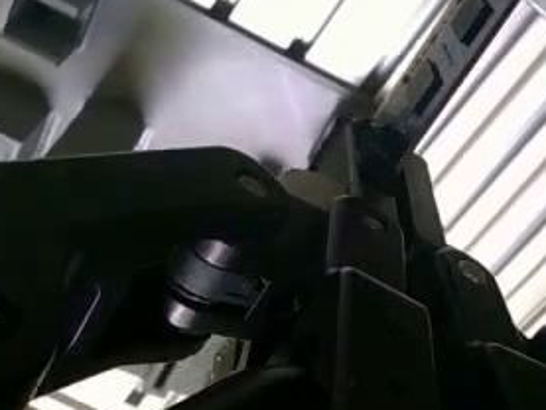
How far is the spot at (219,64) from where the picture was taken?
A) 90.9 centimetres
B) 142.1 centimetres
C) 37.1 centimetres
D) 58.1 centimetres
C) 37.1 centimetres
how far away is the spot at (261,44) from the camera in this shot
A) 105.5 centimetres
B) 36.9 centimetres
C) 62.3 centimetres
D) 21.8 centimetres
B) 36.9 centimetres
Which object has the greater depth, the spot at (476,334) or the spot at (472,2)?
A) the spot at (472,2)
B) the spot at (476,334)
A) the spot at (472,2)
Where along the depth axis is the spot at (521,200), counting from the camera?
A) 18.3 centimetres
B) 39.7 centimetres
B) 39.7 centimetres
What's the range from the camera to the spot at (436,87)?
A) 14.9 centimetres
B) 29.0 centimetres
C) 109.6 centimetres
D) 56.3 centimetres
A) 14.9 centimetres
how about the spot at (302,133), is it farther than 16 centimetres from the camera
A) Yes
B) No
A) Yes
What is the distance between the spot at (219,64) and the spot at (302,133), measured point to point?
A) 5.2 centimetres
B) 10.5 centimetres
A) 5.2 centimetres
